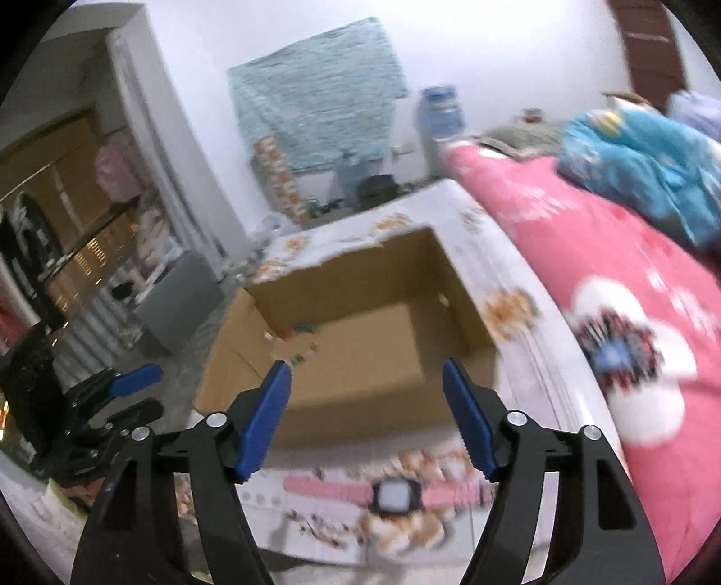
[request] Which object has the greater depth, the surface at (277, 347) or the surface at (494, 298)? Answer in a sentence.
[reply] It would be the surface at (277, 347).
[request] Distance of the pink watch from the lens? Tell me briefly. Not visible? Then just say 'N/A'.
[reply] Somewhere near 20.5 cm.
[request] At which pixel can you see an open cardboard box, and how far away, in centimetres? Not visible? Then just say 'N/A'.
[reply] (370, 351), 36.5 cm
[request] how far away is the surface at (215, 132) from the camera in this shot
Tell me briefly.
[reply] Roughly 151.2 cm from the viewpoint.
